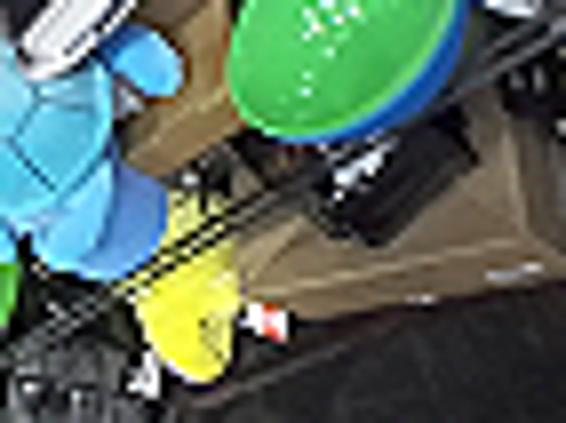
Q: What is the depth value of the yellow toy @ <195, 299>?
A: The photo places the yellow toy @ <195, 299> at a depth of 35.2 in.
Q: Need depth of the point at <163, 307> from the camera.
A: The camera is separated from the point at <163, 307> by 35.8 in.
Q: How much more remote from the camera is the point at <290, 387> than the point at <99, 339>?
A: Depth-wise, the point at <290, 387> exceeds the point at <99, 339> by 7.7 in.
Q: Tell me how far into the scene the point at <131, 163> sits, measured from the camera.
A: In this image, the depth of the point at <131, 163> is roughly 22.6 in.
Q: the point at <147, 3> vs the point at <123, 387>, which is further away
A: Between the point at <123, 387> and the point at <147, 3>, the one that lies farther from the camera is the point at <123, 387>.
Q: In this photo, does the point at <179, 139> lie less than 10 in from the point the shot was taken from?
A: no
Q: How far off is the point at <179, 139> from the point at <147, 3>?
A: A straight line from the point at <147, 3> to the point at <179, 139> would be 4.4 in long.
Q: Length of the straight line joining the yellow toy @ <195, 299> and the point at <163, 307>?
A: Measured in 3D, the distance from the yellow toy @ <195, 299> to the point at <163, 307> is 1.9 in.
